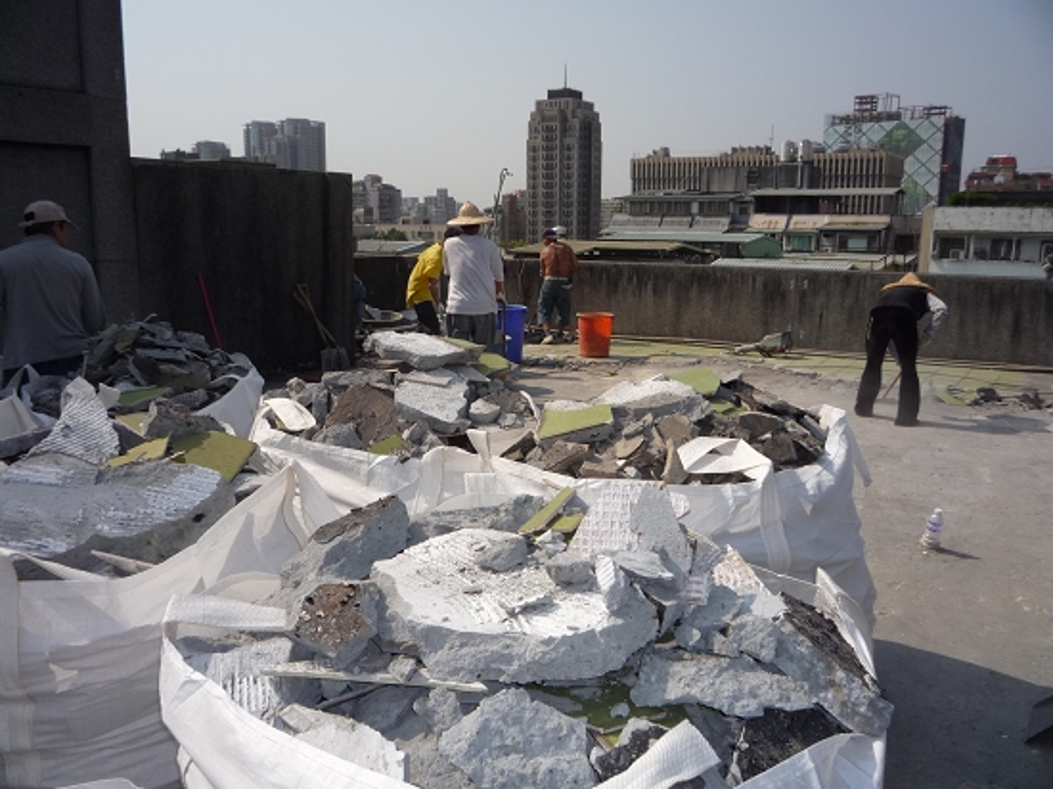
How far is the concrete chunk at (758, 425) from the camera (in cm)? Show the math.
Edge pixels: (740, 428), (778, 417)
Physical span ≈ 13.1 cm
Span in the image = √((778 - 740)² + (428 - 417)²) = 40 px
Focal length ≈ 910 px
Depth = focal length · physical span / span in the image = 910 · 13.1 / 40 = 298.0 cm
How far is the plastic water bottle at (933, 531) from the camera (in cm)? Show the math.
Edge pixels: (935, 507), (930, 549)
Physical span ≈ 21.5 cm
Span in the image = √((935 - 930)² + (549 - 507)²) = 42 px
Depth = focal length · physical span / span in the image = 910 · 21.5 / 42 = 465.8 cm
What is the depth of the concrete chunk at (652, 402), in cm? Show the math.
Edge pixels: (593, 401), (705, 400)
Physical span ≈ 38.7 cm
Span in the image = √((705 - 593)² + (401 - 400)²) = 112 px
Depth = focal length · physical span / span in the image = 910 · 38.7 / 112 = 314.4 cm
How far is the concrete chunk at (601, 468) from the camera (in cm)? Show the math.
Edge pixels: (579, 468), (618, 469)
Physical span ≈ 11.2 cm
Span in the image = √((618 - 579)² + (469 - 468)²) = 39 px
Depth = focal length · physical span / span in the image = 910 · 11.2 / 39 = 261.3 cm
